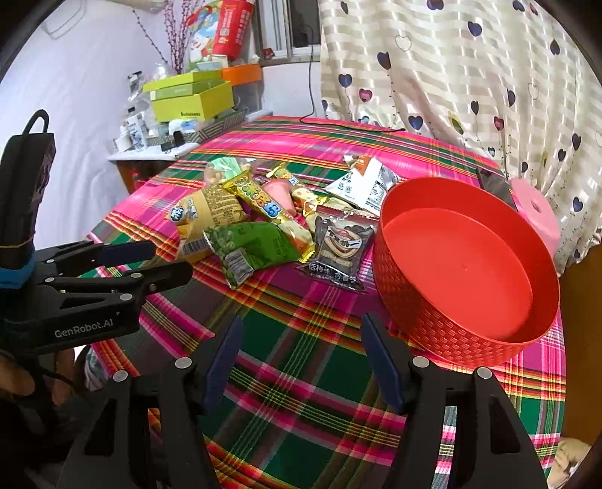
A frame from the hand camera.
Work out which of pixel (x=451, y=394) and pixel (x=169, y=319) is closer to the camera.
pixel (x=451, y=394)
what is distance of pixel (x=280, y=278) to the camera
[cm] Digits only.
22.0
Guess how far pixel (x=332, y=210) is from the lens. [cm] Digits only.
24.0
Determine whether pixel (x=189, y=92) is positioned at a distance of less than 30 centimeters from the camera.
no
